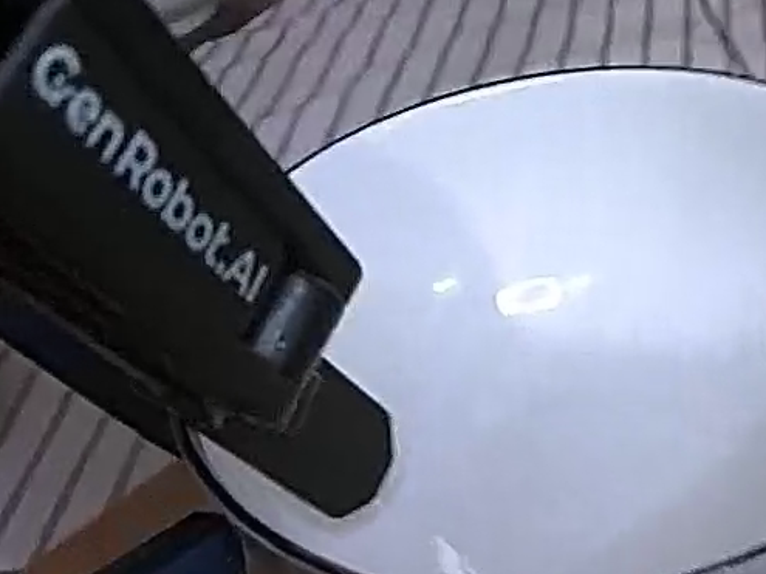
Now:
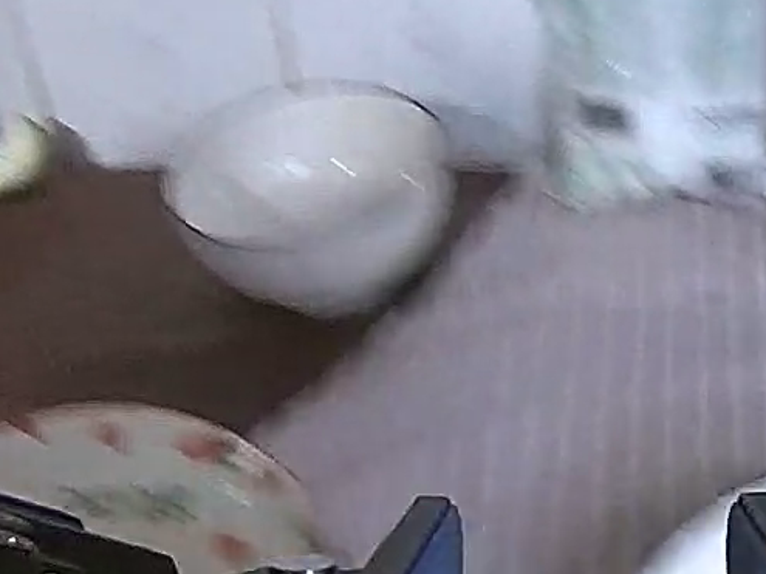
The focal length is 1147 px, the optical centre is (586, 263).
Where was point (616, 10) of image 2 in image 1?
out of view
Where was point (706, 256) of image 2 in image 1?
out of view
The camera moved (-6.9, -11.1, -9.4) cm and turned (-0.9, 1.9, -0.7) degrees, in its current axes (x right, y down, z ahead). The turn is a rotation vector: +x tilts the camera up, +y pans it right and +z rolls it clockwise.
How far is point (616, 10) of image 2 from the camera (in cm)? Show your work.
In image 1: out of view, so can't triangulate
Depth ~ 49.6 cm
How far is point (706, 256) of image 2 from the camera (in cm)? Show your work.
In image 1: out of view, so can't triangulate
Depth ~ 50.6 cm
